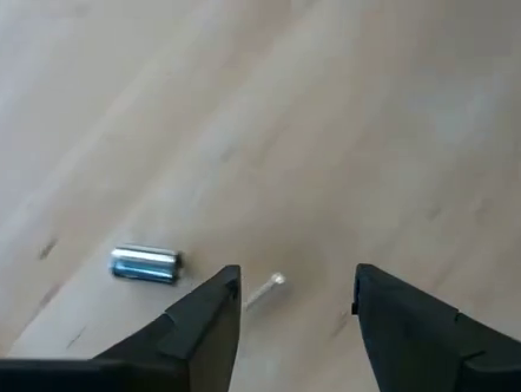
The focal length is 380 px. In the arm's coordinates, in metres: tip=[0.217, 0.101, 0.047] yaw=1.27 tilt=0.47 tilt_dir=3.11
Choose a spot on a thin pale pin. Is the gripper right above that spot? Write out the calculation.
Thin pale pin: pixel (265, 289)
Spot straight below the gripper: (310, 273)
Gap right in the image ≈ -0.020 m
Gap up in the image ≈ -0.007 m
Image right, in the arm's axes = (cos(yaw), sin(yaw)) = (cos(1.27), sin(1.27)) = (0.296, 0.955)
Image up, in the arm's axes = (-sin(yaw), cos(yaw)) = (-0.955, 0.296)
Move = gap right × image right + gap up × image up = -0.020 × (0.296, 0.955) + (-0.007) × (-0.955, 0.296) = (0.001, -0.021) m
Goal = tip + move = (0.217, 0.101) + (0.001, -0.021) = (0.218, 0.080) m
Length of the move = √(0.001² + (-0.021)²) = 0.021 m
Lined up (within 0.02 m)? 0.021 ≥ 0.02, so no
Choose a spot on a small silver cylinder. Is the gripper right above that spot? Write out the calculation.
Small silver cylinder: pixel (145, 265)
Spot straight below the gripper: (310, 273)
Gap right in the image ≈ -0.073 m
Gap up in the image ≈ 0.003 m
Image right, in the arm's axes = (cos(yaw), sin(yaw)) = (cos(1.27), sin(1.27)) = (0.296, 0.955)
Image up, in the arm's axes = (-sin(yaw), cos(yaw)) = (-0.955, 0.296)
Move = gap right × image right + gap up × image up = -0.073 × (0.296, 0.955) + 0.003 × (-0.955, 0.296) = (-0.024, -0.069) m
Goal = tip + move = (0.217, 0.101) + (-0.024, -0.069) = (0.193, 0.032) m
Length of the move = √((-0.024)² + (-0.069)²) = 0.073 m
Lined up (within 0.02 m)? 0.073 ≥ 0.02, so no
